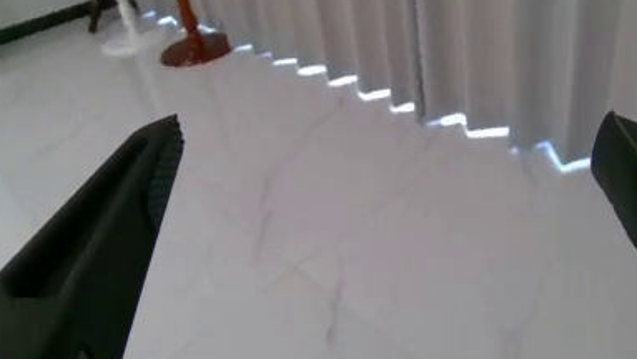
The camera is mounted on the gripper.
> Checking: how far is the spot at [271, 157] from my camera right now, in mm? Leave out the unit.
1850
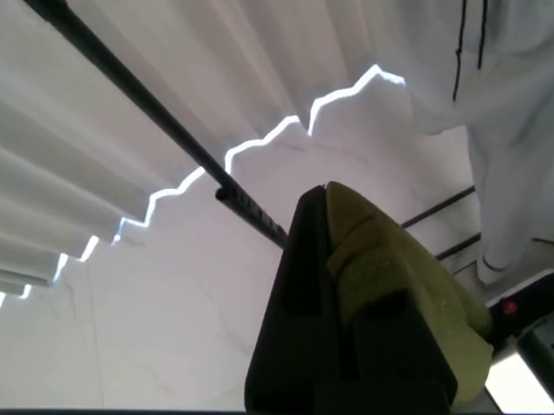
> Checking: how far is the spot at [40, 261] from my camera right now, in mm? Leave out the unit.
1582
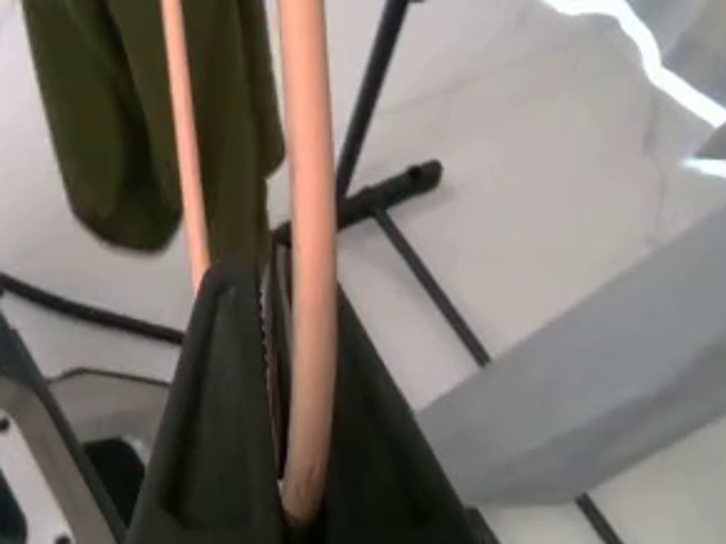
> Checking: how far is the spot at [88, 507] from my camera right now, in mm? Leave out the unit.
336
